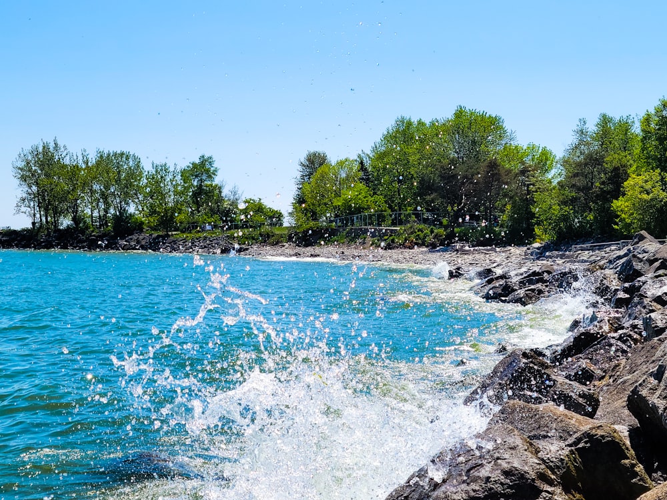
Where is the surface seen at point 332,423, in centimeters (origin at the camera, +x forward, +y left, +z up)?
(987, 2, -306)

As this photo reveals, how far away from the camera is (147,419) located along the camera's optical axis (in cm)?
1049

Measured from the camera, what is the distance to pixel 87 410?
35.9ft

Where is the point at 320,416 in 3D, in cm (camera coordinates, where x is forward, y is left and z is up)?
(1034, 24, -307)

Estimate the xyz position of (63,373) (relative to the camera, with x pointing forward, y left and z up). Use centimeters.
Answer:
(1366, 658, -300)

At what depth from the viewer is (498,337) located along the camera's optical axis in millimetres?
17250

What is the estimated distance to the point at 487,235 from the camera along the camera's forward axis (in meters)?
56.6

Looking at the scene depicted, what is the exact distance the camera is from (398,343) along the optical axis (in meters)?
17.0

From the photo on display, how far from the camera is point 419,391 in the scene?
38.1 feet

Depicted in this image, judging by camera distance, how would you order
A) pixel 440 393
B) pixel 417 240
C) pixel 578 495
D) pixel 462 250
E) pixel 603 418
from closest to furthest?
pixel 578 495, pixel 603 418, pixel 440 393, pixel 462 250, pixel 417 240

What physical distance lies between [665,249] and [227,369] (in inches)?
572

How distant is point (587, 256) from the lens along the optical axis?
3406 centimetres

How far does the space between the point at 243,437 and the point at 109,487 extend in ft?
7.96

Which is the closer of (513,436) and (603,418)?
(513,436)

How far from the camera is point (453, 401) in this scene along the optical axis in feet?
34.8

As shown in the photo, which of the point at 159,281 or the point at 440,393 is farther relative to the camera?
the point at 159,281

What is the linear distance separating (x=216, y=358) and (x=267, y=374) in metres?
2.28

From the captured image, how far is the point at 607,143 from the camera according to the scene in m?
58.6

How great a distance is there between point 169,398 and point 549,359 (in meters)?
8.00

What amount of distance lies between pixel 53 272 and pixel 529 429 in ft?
162

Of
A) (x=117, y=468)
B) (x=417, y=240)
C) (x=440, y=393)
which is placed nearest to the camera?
(x=117, y=468)

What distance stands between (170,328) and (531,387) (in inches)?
580

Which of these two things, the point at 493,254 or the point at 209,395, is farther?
the point at 493,254
